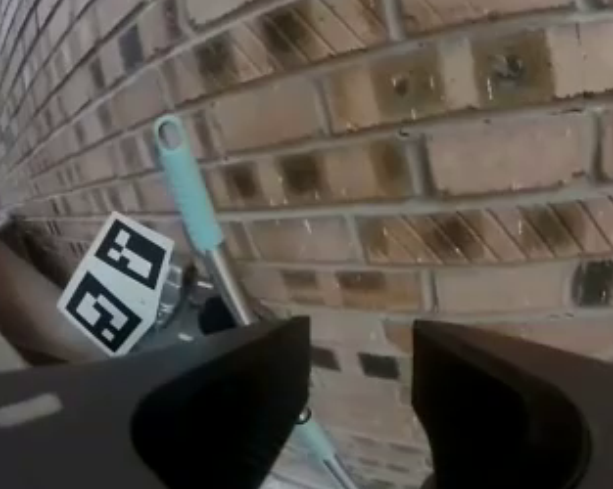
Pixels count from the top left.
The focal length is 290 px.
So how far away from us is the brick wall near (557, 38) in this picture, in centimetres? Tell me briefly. 10.8 cm.
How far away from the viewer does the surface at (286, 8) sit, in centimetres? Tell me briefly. About 18.0 cm from the camera.
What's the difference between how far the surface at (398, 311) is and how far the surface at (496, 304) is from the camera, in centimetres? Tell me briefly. 5.7 cm.
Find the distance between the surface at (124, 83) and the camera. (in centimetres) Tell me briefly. About 31.3 cm from the camera.
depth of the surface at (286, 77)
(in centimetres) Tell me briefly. 21.1 cm.
